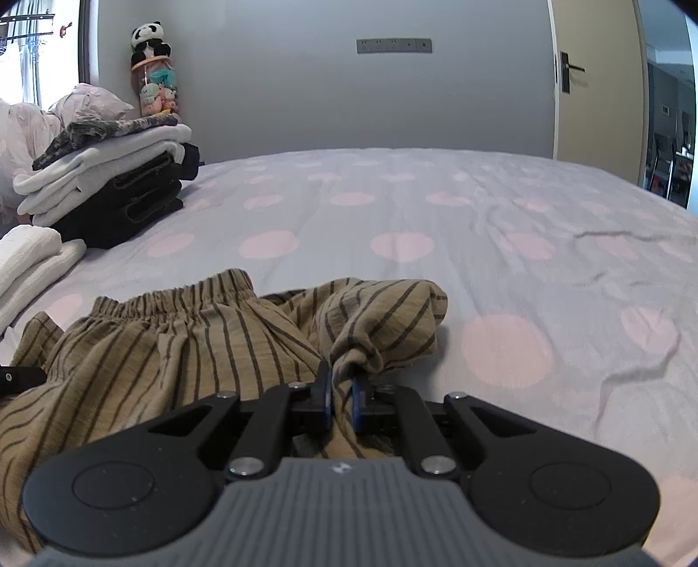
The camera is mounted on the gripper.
<question>What is the depth value of the spot at pixel (x=214, y=305)?</question>
<answer>The spot at pixel (x=214, y=305) sits about 18.2 centimetres away.</answer>
<question>How far off is the spot at pixel (x=300, y=256) from whoever took this picture?</question>
<answer>It's 33.0 centimetres away.</answer>
<question>What's the range from the camera to the spot at pixel (x=347, y=18)?</question>
<answer>135.4 centimetres, roughly.</answer>
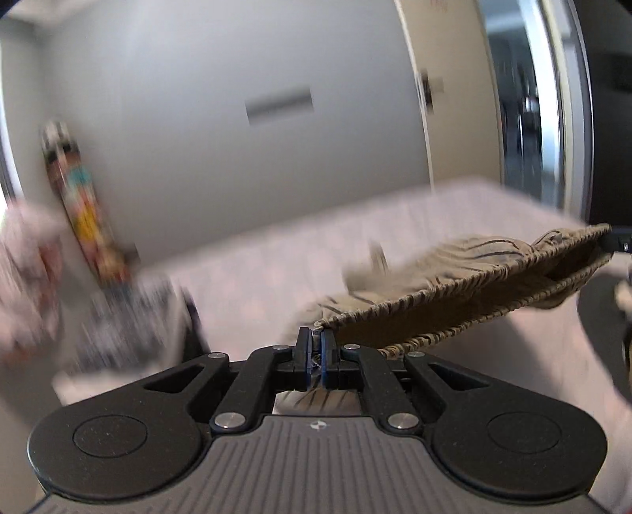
<question>What is the depth value of the spot at pixel (x=175, y=66)?</question>
<answer>The spot at pixel (x=175, y=66) sits about 140.7 centimetres away.</answer>
<question>How far off is the spot at pixel (x=181, y=138) from whoever took this picture?</question>
<answer>It's 163.0 centimetres away.</answer>
<question>What's the range from the camera to the spot at pixel (x=299, y=33)?</question>
<answer>145.6 centimetres, roughly.</answer>
